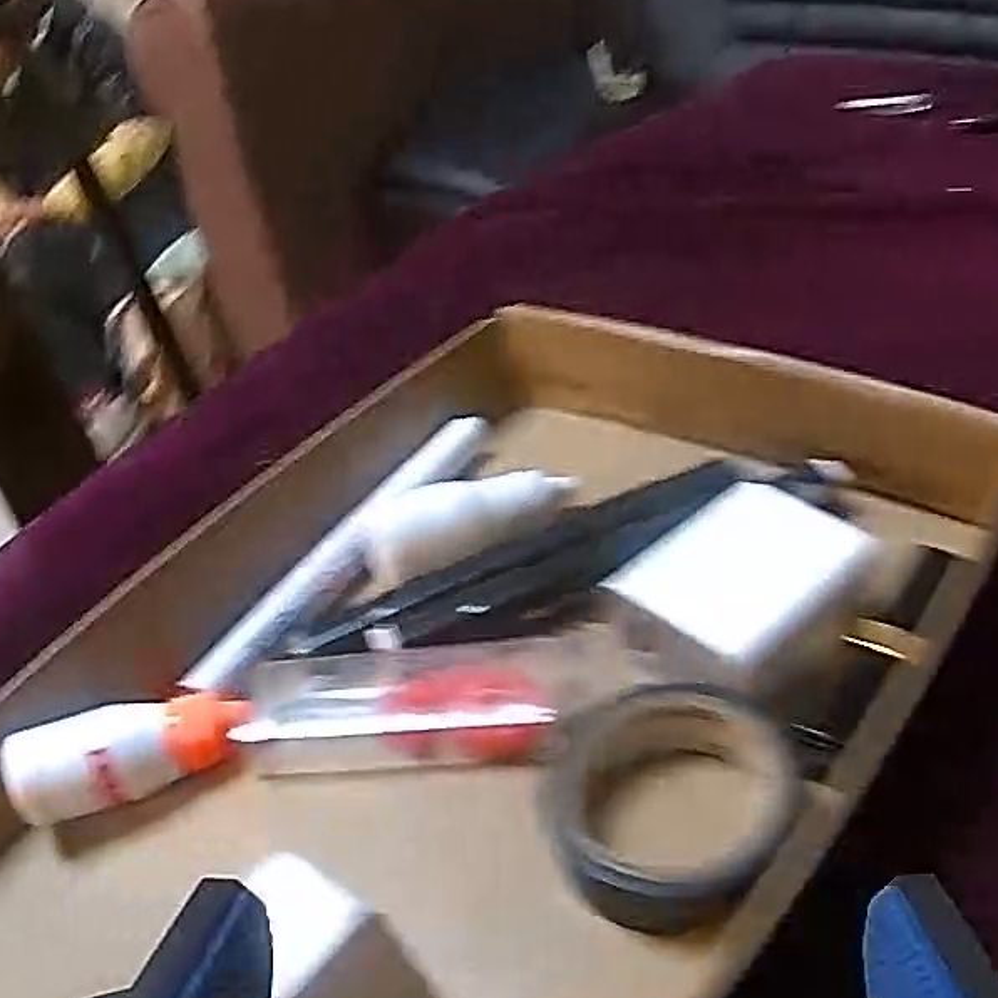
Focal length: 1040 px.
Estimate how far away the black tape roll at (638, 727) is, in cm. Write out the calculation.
Real size ~ 5.5 cm
Edge pixels: (560, 857), (793, 751)
Size in the image = sqrt((793 - 560)**2 + (857 - 751)**2) = 256 px
Depth = focal length * real size / size in the image = 1040 * 5.5 / 256 = 22.3 cm
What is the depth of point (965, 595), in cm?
22.2
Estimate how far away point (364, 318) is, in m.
0.459
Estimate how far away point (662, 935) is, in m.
0.210
